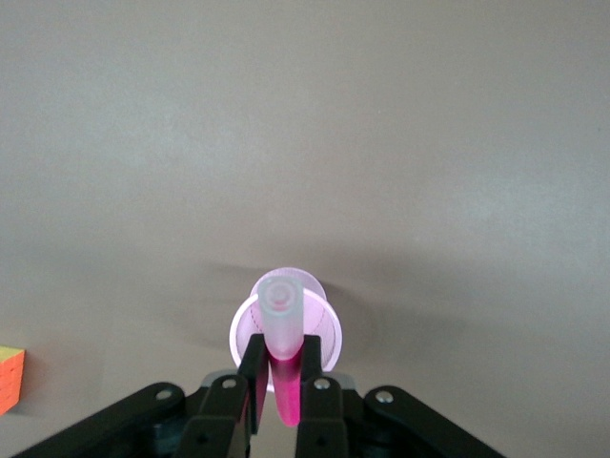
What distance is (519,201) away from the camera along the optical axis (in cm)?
39.1

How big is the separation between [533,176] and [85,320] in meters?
0.50

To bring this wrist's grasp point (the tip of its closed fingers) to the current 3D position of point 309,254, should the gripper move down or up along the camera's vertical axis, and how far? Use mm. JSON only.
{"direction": "up", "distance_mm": 40}

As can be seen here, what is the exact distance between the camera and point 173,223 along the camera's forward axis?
379mm

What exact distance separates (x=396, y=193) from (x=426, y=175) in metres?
0.04

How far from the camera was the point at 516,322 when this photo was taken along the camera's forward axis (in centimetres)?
40.3

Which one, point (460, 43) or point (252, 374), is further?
point (460, 43)

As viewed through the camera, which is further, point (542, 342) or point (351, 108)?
point (542, 342)

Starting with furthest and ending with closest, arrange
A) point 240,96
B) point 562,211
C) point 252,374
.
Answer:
point 562,211
point 240,96
point 252,374

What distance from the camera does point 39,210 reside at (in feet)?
1.22

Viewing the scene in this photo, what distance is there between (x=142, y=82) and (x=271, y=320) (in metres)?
0.34

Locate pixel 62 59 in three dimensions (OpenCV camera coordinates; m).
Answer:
(-0.241, -0.170, 0.360)

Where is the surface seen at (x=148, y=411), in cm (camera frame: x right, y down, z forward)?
(-4.5, 5.0, 10.3)

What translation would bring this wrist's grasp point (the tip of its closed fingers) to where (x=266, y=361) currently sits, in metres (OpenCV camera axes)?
(-0.007, -0.009, -0.011)

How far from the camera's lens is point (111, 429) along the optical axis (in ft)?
0.31

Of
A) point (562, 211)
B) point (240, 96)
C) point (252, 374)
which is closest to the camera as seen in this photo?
point (252, 374)

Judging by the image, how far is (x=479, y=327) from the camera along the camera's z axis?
402 millimetres

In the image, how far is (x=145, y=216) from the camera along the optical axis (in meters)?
0.38

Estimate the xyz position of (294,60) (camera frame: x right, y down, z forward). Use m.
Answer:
(-0.013, -0.173, 0.369)

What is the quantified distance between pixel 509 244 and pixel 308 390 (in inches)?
13.96

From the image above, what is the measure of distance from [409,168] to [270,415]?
0.998 ft

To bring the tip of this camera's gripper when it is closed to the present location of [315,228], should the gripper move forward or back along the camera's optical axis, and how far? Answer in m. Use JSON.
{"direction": "forward", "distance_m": 0.221}

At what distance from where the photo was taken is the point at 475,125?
382 mm

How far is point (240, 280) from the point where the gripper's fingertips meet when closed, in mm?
231

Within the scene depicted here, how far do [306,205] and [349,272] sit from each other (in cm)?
8.4

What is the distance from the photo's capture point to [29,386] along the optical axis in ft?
1.27

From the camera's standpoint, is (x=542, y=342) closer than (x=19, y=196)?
No
